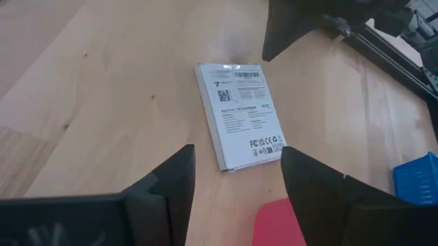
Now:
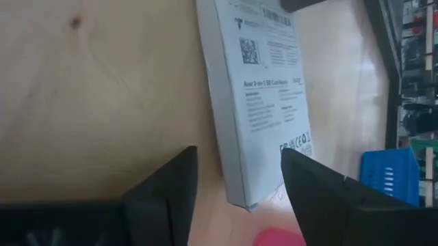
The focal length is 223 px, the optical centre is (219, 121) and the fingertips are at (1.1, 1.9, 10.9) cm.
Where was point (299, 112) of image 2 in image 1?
[268, 123]
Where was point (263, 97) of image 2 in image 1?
[235, 116]
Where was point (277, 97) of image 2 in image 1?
[247, 115]
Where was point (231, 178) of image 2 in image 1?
[219, 157]
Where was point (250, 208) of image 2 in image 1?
[229, 171]
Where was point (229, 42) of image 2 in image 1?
[211, 93]
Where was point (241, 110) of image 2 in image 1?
[219, 123]
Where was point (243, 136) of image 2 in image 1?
[221, 135]
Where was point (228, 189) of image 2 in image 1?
[218, 163]
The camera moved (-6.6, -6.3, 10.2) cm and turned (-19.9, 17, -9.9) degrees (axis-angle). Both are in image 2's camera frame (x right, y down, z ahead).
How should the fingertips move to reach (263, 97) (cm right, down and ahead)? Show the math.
Match in image 1: (235, 116)
Lens distortion: small
Corrected for the turn = (235, 116) rotated by (19.9, -17, 9.9) degrees = (174, 30)
Disparity in x = 174 - 263 = -89 px
Pixels from centre = 174 - 219 = -45 px
Depth = (focal length * move right - pixels from centre * move ahead) / disparity = (223 * (-6.6) - (-45) * 10.2) / (-89) = (-1471.8 - (-459)) / (-89) = -1012.8 / (-89) = 11.4 cm
Right of the camera = (x - centre x) * depth / focal length = (263 - 219) * 11.4 / 223 = 2.2 cm
Down from the camera = (y - centre y) * depth / focal length = (97 - 121) * 11.4 / 223 = -1.2 cm
Offset = (right, down, depth) - fingertips = (2.2, -1.2, 11.4) - (1.1, 1.9, 10.9) = (1.1, -3.1, 0.5) cm
Is that point where the fingertips would close? no
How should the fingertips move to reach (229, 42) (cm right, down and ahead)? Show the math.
Match in image 1: (211, 93)
Lens distortion: small
Corrected for the turn = (211, 93) rotated by (19.9, -17, 9.9) degrees = (150, -5)
Disparity in x = 150 - 229 = -79 px
Pixels from centre = 150 - 219 = -69 px
Depth = (focal length * move right - pixels from centre * move ahead) / disparity = (223 * (-6.6) - (-69) * 10.2) / (-79) = (-1471.8 - (-703.8)) / (-79) = -768 / (-79) = 9.7 cm
Right of the camera = (x - centre x) * depth / focal length = (229 - 219) * 9.7 / 223 = 0.4 cm
Down from the camera = (y - centre y) * depth / focal length = (42 - 121) * 9.7 / 223 = -3.4 cm
Offset = (right, down, depth) - fingertips = (0.4, -3.4, 9.7) - (1.1, 1.9, 10.9) = (-0.7, -5.3, -1.2) cm
Is that point where the fingertips would close? no
